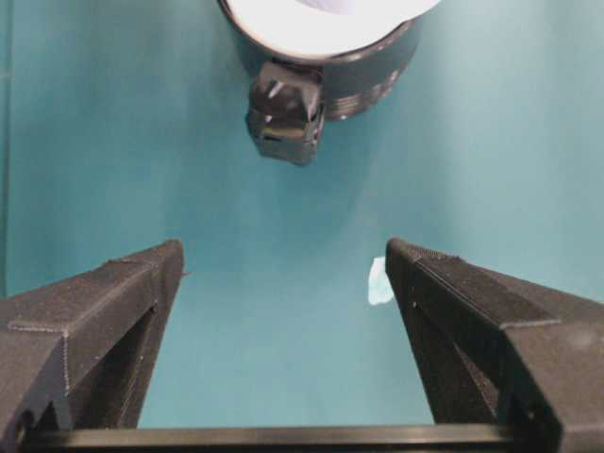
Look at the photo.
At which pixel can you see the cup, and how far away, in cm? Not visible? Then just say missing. (321, 24), 17cm
